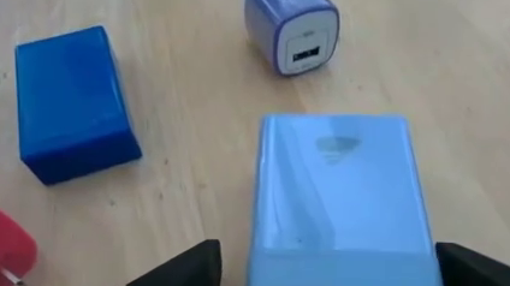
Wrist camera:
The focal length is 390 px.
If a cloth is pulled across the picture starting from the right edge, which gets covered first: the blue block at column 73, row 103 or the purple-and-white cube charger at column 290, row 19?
The purple-and-white cube charger
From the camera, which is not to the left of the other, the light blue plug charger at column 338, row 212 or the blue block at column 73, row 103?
The light blue plug charger
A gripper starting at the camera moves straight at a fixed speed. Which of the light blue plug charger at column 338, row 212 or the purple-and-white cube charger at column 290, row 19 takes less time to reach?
The light blue plug charger
